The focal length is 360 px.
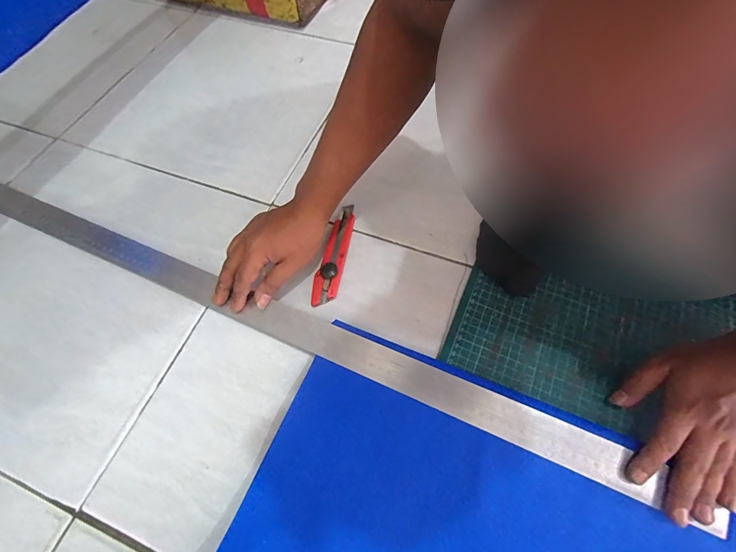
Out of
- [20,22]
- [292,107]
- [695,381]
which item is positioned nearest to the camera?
[695,381]

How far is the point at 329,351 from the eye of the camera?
0.40 meters

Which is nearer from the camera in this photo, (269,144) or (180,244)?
(180,244)

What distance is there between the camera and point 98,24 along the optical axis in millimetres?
705

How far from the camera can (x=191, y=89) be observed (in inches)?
25.04

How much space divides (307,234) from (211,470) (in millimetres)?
264

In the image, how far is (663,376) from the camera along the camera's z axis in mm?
343

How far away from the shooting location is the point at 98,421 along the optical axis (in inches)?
15.10

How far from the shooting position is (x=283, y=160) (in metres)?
0.56

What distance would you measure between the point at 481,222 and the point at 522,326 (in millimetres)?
147

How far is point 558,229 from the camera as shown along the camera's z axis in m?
0.46

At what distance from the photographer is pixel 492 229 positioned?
481 millimetres

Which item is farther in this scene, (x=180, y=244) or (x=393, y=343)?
(x=180, y=244)

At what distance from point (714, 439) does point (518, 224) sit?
0.28 metres

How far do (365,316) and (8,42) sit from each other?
0.53 metres

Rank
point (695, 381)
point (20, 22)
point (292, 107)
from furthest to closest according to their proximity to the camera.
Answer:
1. point (292, 107)
2. point (20, 22)
3. point (695, 381)

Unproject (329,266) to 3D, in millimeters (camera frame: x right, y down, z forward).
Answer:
(-48, -12, 443)

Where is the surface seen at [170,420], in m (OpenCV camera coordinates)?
(-0.213, 0.156, 0.387)

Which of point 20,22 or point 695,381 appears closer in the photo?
point 695,381

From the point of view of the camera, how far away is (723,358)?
31.8cm

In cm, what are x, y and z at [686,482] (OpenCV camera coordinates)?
(27.6, 17.9, 31.2)

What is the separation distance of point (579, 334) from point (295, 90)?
1.918 ft

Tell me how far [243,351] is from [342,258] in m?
0.16
